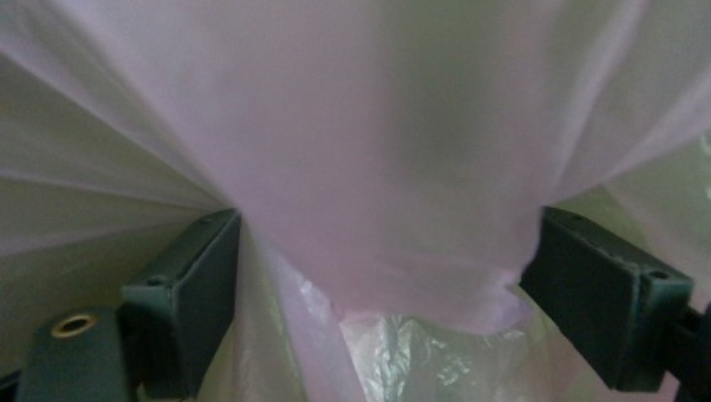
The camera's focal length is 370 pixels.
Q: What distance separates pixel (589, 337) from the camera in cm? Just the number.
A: 7.3
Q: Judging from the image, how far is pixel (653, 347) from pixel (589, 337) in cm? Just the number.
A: 1.1
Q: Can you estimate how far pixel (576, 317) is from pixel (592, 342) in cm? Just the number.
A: 0.6
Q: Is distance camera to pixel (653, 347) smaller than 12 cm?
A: yes
